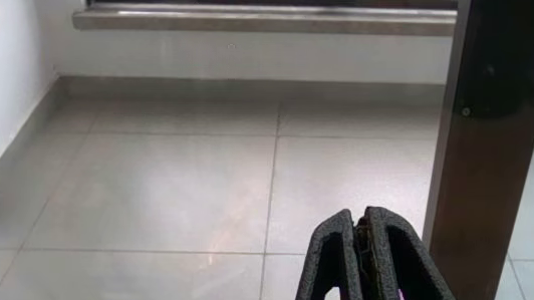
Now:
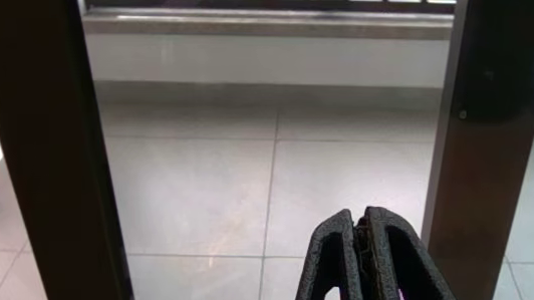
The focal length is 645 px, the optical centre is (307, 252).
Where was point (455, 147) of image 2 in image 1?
[457, 144]
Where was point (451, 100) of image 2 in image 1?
[453, 97]
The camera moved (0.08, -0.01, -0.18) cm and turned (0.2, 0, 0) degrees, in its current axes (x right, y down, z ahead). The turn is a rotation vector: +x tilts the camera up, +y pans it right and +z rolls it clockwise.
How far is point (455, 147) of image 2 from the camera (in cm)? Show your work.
Same point in image 1: (457, 144)
Lens distortion: small
With the camera's turn undone = (457, 144) rotated by (-0.2, 0, 0) degrees = (457, 146)
Disparity in x = 457 - 455 = 2 px, too small to triangulate
Depth by eye ≈ 52.5 cm
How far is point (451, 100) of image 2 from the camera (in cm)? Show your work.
Same point in image 1: (453, 97)
Lens distortion: small
With the camera's turn undone = (453, 97) rotated by (-0.2, 0, 0) degrees = (453, 99)
Disparity in x = 453 - 451 = 2 px, too small to triangulate
Depth by eye ≈ 49.9 cm
